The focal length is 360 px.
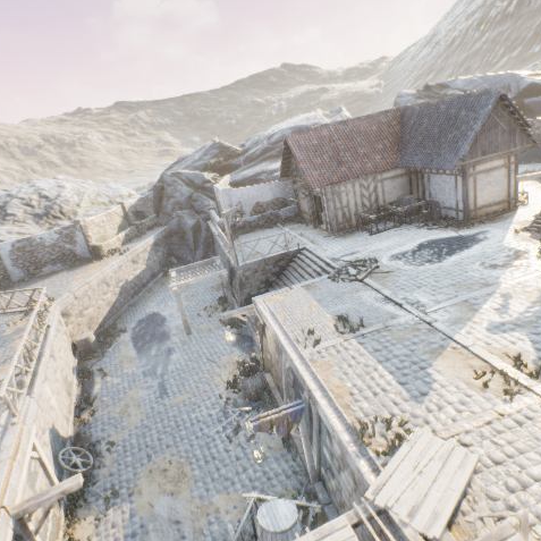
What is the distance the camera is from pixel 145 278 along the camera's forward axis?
28501mm

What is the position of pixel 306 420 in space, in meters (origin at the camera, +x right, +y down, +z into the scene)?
(1.05, 4.43, 11.12)

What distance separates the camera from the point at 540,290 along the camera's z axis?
38.8ft

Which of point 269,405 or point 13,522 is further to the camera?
point 269,405

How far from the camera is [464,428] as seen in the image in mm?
7779

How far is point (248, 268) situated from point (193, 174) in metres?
18.6

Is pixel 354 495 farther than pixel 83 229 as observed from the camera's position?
No

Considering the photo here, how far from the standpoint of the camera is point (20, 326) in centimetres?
1781

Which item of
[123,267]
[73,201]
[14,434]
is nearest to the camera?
[14,434]

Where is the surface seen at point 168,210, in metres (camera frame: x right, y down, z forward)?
(-9.79, -5.78, 33.93)

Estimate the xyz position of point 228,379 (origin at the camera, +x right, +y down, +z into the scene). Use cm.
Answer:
(-187, 471, 1603)

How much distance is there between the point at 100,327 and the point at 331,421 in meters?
18.8

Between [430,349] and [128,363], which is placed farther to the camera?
[128,363]

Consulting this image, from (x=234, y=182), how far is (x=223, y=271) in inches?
704

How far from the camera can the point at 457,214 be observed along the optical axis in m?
18.9

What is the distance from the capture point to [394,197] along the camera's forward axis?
21.6 meters

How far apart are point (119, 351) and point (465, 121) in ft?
70.4

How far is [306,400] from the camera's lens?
1088cm

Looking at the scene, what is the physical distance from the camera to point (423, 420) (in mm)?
8153

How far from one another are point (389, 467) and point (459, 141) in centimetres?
1568

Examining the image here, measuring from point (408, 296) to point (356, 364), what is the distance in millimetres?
4132

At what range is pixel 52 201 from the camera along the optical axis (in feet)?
110

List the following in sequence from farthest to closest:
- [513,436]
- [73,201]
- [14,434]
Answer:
[73,201] > [14,434] > [513,436]
